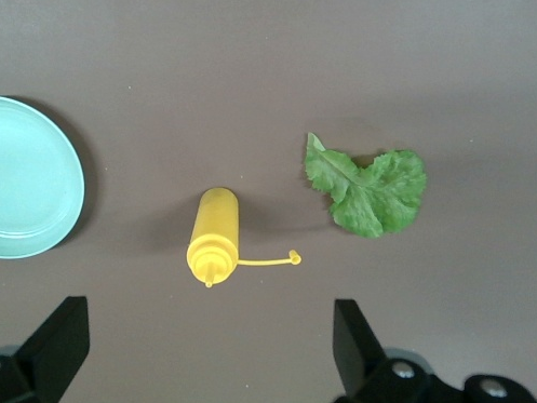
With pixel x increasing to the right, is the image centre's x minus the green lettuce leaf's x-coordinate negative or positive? Negative.
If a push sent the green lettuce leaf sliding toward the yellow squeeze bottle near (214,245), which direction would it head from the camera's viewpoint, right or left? Left.
